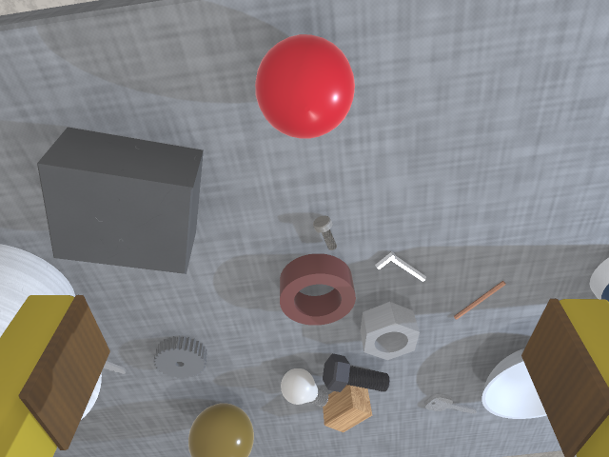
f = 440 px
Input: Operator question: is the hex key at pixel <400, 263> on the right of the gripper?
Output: yes
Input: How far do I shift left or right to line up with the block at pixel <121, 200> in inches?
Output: left: 3.7 inches
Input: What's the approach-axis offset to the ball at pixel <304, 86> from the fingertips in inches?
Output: 4.1 inches
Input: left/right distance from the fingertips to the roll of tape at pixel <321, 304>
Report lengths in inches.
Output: right: 0.3 inches
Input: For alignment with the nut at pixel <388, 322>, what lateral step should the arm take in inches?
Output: right: 2.2 inches
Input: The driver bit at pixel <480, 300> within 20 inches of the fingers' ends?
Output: yes
